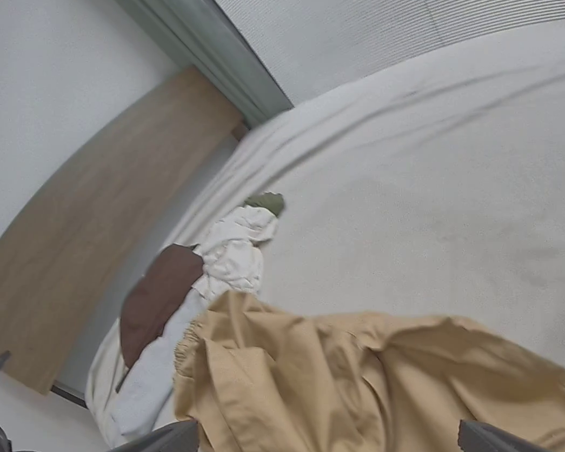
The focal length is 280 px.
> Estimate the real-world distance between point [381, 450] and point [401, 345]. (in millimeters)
About 86 millimeters
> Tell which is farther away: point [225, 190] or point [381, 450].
Point [225, 190]
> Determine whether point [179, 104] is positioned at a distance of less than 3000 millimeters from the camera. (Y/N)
Y
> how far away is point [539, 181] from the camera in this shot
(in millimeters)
About 257 millimeters
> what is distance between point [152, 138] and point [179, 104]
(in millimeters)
About 238 millimeters
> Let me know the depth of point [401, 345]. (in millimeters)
About 200 millimeters
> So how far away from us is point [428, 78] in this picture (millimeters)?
About 681 millimeters
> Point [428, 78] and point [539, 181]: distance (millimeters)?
About 557 millimeters
